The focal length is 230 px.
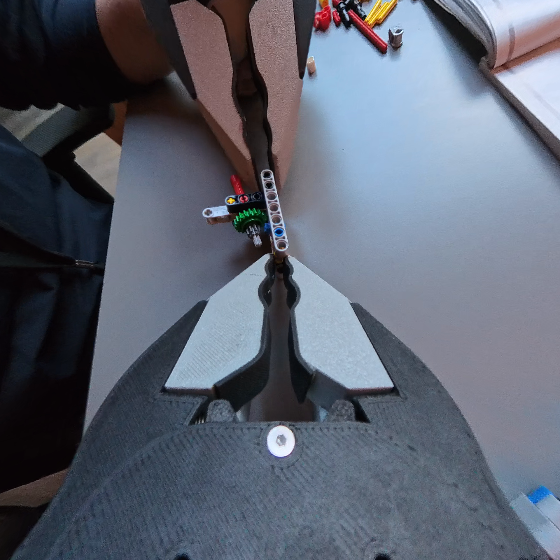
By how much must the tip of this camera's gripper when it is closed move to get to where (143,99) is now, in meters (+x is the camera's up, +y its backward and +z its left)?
(0.209, -0.138, 0.169)

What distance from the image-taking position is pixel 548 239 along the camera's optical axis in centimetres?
11.7

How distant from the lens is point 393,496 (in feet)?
0.14

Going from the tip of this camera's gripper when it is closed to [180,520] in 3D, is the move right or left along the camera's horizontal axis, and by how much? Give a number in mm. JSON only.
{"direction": "left", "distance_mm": 16}

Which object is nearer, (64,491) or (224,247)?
(64,491)

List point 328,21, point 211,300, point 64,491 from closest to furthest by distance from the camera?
point 64,491
point 211,300
point 328,21

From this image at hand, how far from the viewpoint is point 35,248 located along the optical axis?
8.91 inches

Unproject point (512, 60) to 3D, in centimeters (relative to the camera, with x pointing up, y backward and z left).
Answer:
(13.4, -14.3, -14.2)

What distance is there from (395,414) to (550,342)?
105 mm

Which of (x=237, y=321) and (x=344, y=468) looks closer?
(x=344, y=468)

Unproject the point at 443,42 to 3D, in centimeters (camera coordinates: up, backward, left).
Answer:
(17.0, -16.8, -11.7)

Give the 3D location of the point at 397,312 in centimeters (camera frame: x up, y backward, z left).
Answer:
(-1.8, -13.1, -6.6)

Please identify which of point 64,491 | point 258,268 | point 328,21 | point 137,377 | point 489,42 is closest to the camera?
point 64,491

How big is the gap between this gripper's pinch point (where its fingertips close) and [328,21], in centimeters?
22.8

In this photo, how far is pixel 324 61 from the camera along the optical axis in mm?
204

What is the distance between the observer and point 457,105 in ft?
0.50

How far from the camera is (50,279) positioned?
237mm

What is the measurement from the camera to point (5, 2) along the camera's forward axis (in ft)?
0.74

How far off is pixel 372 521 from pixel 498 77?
8.95 inches

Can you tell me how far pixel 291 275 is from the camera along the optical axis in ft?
0.37

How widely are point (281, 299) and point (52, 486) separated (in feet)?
2.86

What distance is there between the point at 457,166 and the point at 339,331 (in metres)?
0.14

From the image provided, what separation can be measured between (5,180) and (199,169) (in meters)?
0.19

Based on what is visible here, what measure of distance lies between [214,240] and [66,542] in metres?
0.17

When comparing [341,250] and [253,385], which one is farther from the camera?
[341,250]

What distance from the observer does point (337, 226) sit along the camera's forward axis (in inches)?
6.20

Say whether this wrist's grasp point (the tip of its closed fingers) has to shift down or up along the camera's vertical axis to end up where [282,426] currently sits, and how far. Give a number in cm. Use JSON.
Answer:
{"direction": "down", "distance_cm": 4.7}
